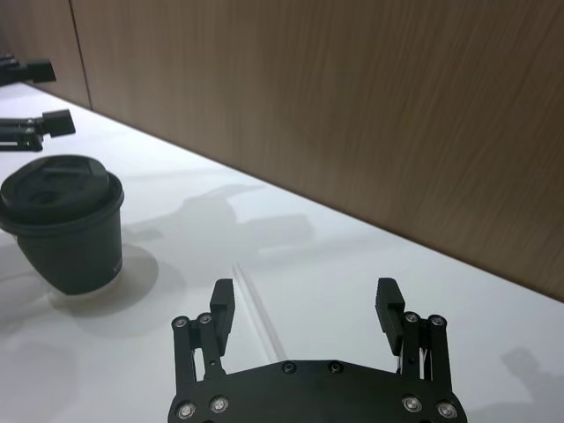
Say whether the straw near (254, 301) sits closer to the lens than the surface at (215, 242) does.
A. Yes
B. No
A.
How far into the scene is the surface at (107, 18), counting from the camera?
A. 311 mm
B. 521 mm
B.
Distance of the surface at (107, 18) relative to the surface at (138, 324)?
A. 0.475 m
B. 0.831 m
A.
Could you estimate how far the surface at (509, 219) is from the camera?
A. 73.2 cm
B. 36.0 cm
B.
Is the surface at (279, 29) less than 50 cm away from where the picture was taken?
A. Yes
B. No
A.
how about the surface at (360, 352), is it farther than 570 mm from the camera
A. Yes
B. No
B.
